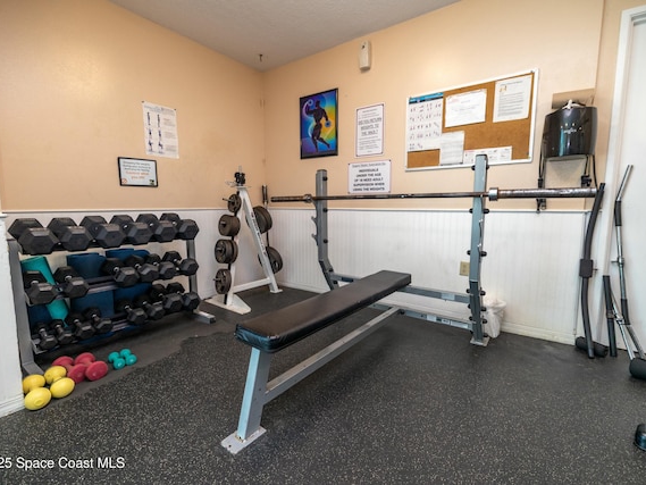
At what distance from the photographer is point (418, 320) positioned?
8.92 feet

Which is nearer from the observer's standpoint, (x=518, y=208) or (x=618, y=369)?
(x=618, y=369)

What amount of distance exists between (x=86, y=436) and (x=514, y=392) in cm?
209

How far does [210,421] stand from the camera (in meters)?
1.45

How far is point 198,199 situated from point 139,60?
130 centimetres

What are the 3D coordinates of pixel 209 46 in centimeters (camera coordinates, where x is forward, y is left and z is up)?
(321, 118, 205)

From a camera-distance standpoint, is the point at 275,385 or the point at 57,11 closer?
the point at 275,385

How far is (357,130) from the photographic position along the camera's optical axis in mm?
3094

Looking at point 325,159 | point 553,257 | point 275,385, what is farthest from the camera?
point 325,159

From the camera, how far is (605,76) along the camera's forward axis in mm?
1936

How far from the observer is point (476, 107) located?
239cm

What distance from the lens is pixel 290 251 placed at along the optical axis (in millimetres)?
3813

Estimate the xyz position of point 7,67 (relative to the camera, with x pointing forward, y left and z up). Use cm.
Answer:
(210, 209, 116)

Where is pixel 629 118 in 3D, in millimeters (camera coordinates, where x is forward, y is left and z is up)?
(1938, -2038, 822)

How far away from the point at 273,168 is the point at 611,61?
10.6 ft

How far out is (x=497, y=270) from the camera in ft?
7.92

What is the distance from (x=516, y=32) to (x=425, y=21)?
2.48 feet

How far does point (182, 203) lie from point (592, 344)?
3.60 meters

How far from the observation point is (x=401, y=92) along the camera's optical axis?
2765mm

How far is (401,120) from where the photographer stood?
2792 millimetres

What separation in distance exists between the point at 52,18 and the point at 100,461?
2880mm

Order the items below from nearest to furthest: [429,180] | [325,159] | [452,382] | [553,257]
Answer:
[452,382] < [553,257] < [429,180] < [325,159]

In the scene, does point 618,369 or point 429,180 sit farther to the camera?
point 429,180
